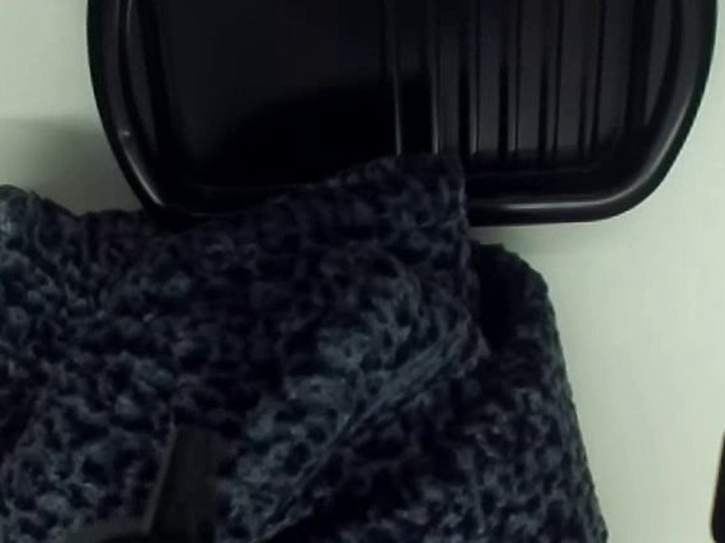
Next: the cloth at (252, 354) or point (650, 107), which is closer to the camera?
[A] point (650, 107)
[B] the cloth at (252, 354)

B

Of point (618, 423) and point (47, 208), which sits deeper in the scene?
[A] point (618, 423)
[B] point (47, 208)

A

what's the real distance point (618, 423) to point (650, 107)
[A] 7 inches
[B] 11 inches

A

What is the depth value of point (262, 244)?
[A] 5 inches
[B] 8 inches
[C] 14 inches
[D] 22 inches

C

Camera-wise, point (509, 454) or point (716, 260), which is closer?
[A] point (716, 260)
[B] point (509, 454)

B

Determine the distance from point (509, 454) to point (262, 244).
[A] 5 inches
[B] 3 inches

A

please estimate depth for point (601, 160)
[A] 35 inches
[B] 17 inches

B

